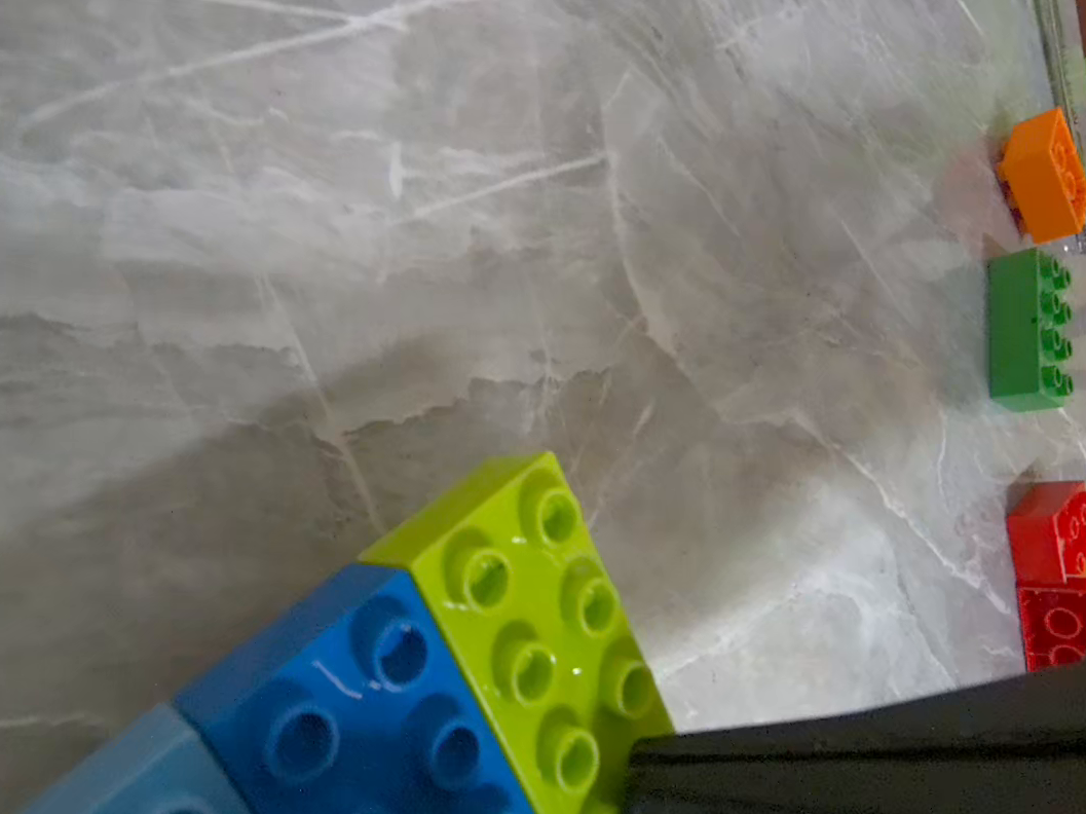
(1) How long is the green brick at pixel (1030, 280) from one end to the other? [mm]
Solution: Roughly 69mm.
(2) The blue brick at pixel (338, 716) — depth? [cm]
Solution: Approximately 9.1cm.
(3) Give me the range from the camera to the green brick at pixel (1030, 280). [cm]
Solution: About 31.7cm.
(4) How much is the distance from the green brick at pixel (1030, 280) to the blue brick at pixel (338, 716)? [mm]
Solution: Approximately 367mm.
